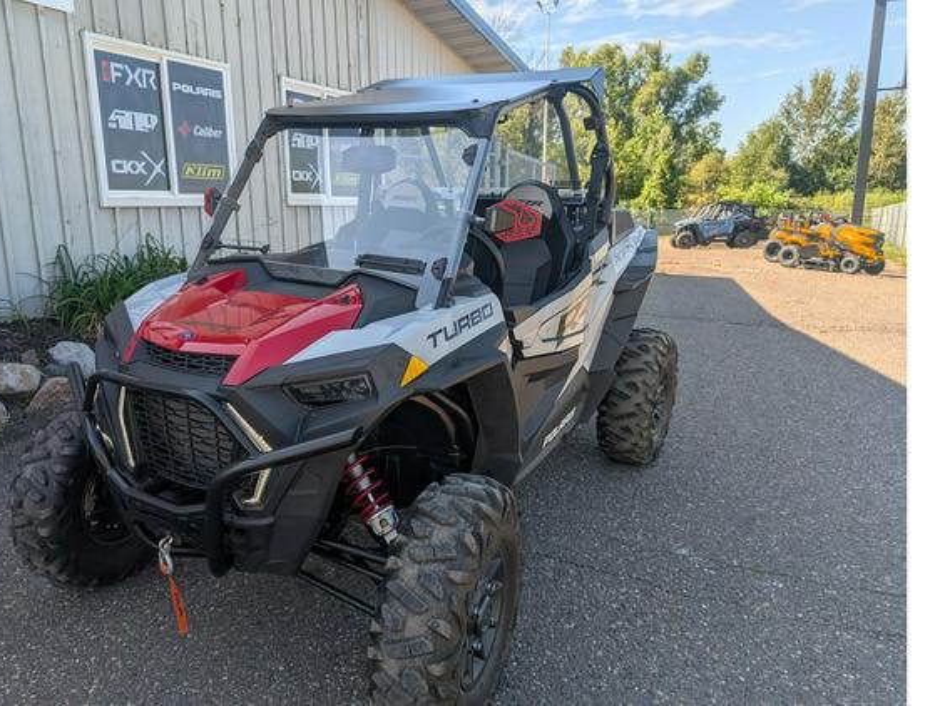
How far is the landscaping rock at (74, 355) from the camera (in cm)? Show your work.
Opposite edges: (46, 352), (95, 360)
Physical span ~ 35.9 cm
Span in the image = sqrt((95 - 46)**2 + (360 - 352)**2) = 50 px
Focal length ~ 680 px
Distance = focal length * physical span / span in the image = 680 * 35.9 / 50 = 488.2 cm
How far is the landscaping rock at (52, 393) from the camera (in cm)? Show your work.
Opposite edges: (30, 400), (72, 400)
Physical span ~ 28.2 cm
Span in the image = 72 - 30 = 42 px
Distance = focal length * physical span / span in the image = 680 * 28.2 / 42 = 456.6 cm
